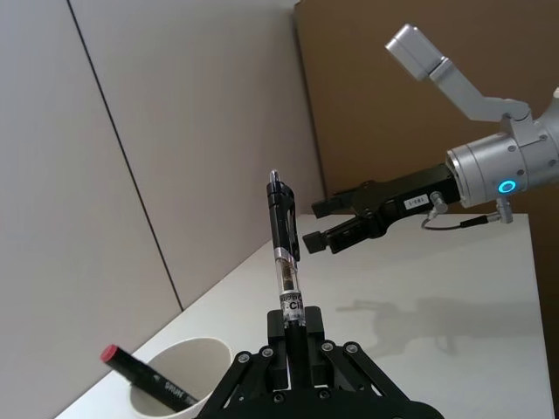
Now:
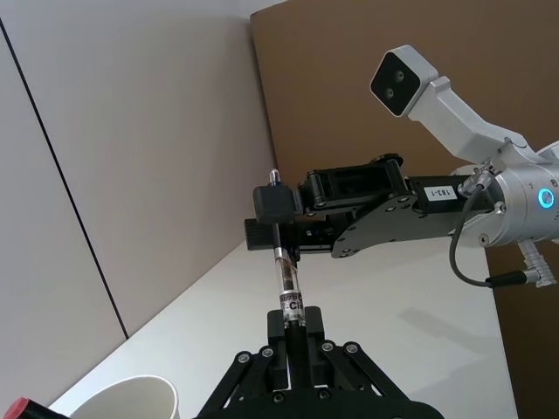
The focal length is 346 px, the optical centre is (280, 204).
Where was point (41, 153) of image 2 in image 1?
[111, 144]
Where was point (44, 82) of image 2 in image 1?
[113, 81]
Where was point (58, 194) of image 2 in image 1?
[125, 180]
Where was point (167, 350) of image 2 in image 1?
[218, 322]
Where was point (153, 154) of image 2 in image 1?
[204, 143]
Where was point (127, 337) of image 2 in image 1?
[182, 309]
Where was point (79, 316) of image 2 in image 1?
[143, 288]
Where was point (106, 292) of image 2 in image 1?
[165, 269]
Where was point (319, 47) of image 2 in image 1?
[362, 35]
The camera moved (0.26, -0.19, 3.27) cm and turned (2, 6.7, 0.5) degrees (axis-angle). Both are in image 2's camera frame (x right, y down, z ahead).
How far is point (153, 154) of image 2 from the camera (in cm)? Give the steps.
In image 1: (204, 143)
Lens distortion: small
Corrected for the turn = (204, 143) rotated by (-2, -6.7, -0.5) degrees = (160, 154)
Disparity in x = 160 - 153 = 7 px, too small to triangulate
Depth by eye ~ 59.5 cm
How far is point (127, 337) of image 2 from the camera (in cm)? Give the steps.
In image 1: (182, 309)
Lens distortion: small
Corrected for the turn = (182, 309) rotated by (-2, -6.7, -0.5) degrees = (136, 328)
Disparity in x = 136 - 127 = 9 px, too small to triangulate
Depth by eye ~ 53.7 cm
